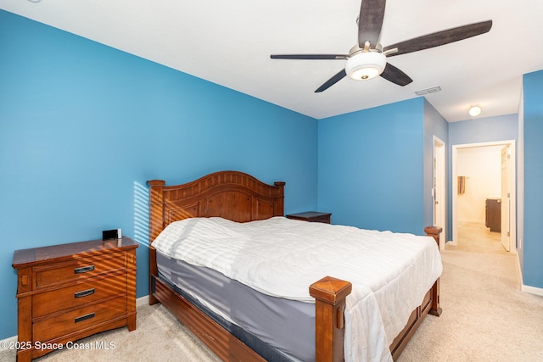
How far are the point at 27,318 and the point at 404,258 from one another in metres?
2.67

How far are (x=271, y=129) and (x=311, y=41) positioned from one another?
194cm

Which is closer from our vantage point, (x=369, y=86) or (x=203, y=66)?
(x=203, y=66)

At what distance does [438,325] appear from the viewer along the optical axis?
225cm

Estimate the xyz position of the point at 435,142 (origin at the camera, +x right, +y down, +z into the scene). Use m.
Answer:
(3.18, -0.74, 4.72)

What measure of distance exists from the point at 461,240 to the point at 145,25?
709 cm

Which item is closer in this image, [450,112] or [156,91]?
[156,91]

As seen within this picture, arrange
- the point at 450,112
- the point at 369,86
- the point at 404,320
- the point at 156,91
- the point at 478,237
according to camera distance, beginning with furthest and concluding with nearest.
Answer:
the point at 478,237, the point at 450,112, the point at 369,86, the point at 156,91, the point at 404,320

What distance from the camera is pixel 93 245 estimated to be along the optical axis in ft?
6.90

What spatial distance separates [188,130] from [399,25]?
2.46 meters

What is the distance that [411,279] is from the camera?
5.81ft

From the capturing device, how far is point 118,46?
2.47 metres

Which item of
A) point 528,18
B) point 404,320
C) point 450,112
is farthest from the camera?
point 450,112

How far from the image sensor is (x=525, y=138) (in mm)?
3039

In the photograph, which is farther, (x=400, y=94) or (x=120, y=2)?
(x=400, y=94)

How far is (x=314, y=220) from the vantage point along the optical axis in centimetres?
430

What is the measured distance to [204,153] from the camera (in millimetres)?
3229

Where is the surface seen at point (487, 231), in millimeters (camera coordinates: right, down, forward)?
(5996, 1390, 6762)

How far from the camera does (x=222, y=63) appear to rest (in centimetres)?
278

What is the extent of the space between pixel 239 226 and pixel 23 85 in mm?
2320

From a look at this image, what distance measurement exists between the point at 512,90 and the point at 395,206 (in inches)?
91.0

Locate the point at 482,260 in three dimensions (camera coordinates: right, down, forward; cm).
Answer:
(357, 135, 412)

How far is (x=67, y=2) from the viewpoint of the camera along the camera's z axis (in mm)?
1881
